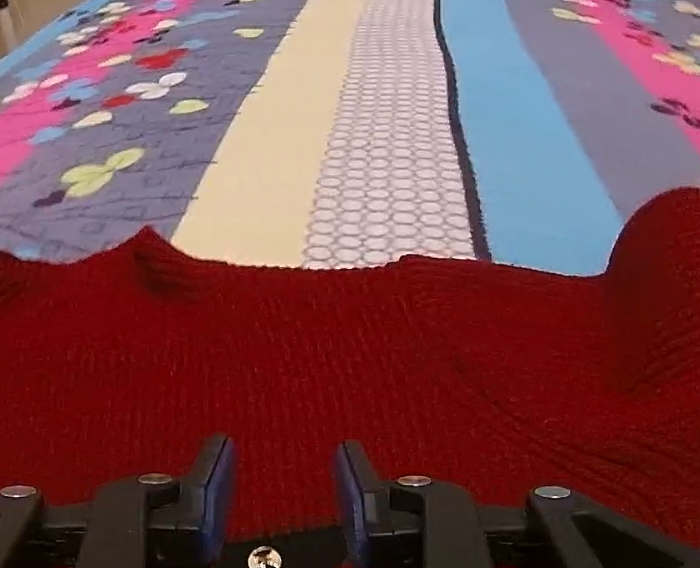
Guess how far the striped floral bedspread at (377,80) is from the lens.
58.7 centimetres.
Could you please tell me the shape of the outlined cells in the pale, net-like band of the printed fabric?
They are rounded ovals, a little like a honeycomb.
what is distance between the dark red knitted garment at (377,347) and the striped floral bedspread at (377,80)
37.8 centimetres.
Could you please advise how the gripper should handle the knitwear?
Pinch a fold of the fabric gently and lift it slowly, so that the knit isn't snagged or stretched.
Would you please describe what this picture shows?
A gripper with two dark fingers is over a dark red ribbed knit garment, which lies on a colourful fabric printed with stripes, leaves and petals.
